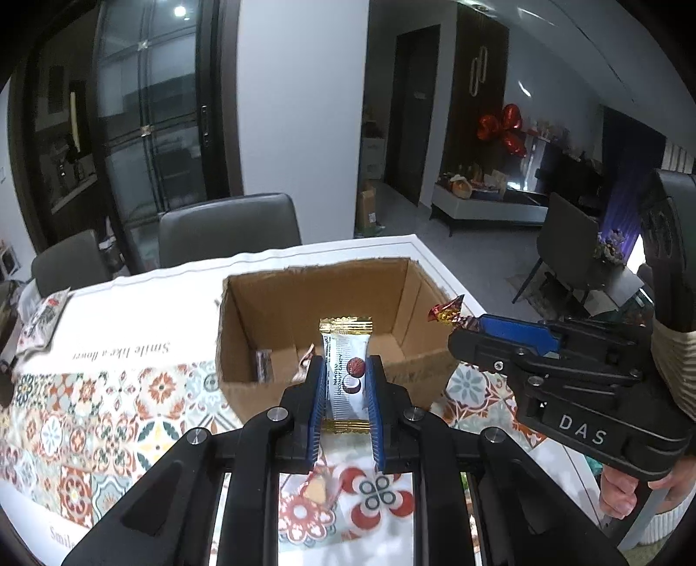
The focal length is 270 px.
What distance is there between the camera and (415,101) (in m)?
2.27

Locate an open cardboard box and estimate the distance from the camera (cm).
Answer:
[252, 348], 36.1 cm

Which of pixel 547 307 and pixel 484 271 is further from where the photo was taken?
pixel 484 271

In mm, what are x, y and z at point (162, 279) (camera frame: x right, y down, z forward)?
(-417, -39, 511)

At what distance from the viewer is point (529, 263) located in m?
2.03

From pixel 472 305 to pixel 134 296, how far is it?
2.366 ft

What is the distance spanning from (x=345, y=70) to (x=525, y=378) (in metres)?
1.35

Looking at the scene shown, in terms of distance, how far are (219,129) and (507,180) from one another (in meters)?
2.46

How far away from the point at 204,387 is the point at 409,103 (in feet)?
10.57

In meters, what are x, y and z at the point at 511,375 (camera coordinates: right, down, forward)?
(0.072, 0.034, 0.096)

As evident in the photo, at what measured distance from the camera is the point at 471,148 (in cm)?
205.2

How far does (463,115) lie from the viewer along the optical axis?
5.965 feet

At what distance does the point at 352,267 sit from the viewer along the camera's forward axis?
0.32m

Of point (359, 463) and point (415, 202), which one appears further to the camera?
point (415, 202)

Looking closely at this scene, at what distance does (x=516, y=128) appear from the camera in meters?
1.84

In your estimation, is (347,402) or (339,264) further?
(339,264)

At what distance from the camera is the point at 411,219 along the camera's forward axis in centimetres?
245.7

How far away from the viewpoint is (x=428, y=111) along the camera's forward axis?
6.932 feet
